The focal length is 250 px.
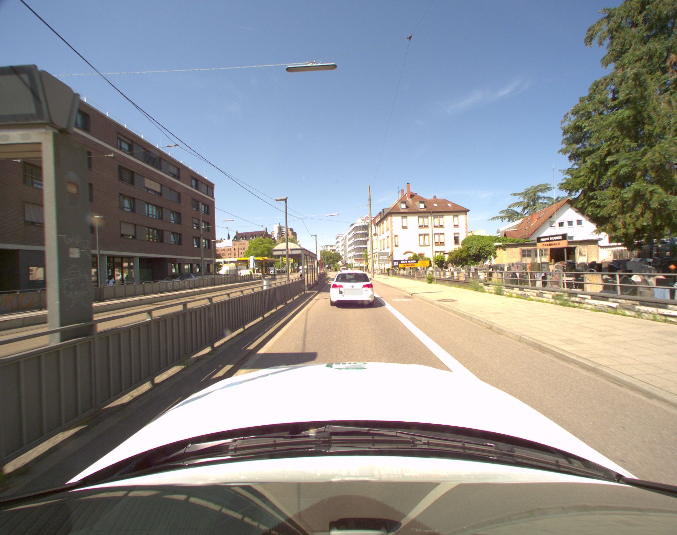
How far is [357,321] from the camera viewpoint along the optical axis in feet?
23.5

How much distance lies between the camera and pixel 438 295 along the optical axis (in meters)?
12.3

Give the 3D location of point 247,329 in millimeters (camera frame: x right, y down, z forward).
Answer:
(-2282, 1495, 6053)

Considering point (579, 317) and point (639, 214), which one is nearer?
point (579, 317)

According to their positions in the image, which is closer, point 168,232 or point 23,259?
point 23,259

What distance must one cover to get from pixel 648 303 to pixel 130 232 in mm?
37681

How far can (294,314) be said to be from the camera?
27.3 feet

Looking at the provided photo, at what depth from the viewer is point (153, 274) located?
108 feet

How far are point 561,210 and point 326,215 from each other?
88.8 feet

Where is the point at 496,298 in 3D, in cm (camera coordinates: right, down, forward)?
(596, 126, 987)

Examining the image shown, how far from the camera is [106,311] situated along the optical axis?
39.6 feet

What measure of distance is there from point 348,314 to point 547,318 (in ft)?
17.6

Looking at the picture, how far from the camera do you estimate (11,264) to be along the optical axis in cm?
1828

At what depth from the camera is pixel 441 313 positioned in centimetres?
827

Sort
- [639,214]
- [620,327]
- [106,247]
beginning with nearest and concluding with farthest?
[620,327], [639,214], [106,247]

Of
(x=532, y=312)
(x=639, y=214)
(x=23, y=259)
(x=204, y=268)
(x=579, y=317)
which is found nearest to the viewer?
(x=579, y=317)

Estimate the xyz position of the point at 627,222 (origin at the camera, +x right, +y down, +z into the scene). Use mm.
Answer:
(8939, -1338, 7968)

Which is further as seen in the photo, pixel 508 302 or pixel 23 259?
pixel 23 259

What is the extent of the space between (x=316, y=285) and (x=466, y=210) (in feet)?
130

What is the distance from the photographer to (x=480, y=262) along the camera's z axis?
33.3 m

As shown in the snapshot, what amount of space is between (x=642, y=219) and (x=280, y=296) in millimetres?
11902

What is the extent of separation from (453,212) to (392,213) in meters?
11.9

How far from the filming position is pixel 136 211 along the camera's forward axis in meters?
28.5
